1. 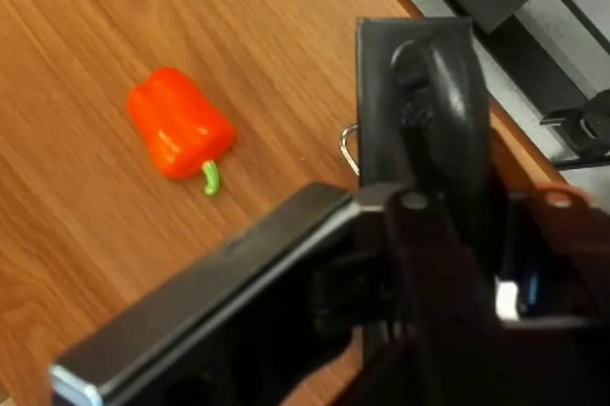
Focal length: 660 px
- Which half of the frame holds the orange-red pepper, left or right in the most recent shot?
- Left
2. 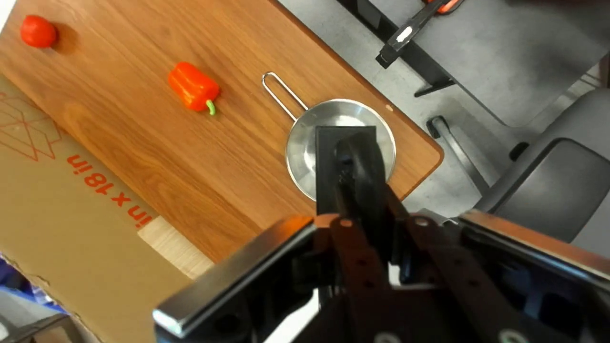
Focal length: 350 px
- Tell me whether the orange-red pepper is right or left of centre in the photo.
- Left
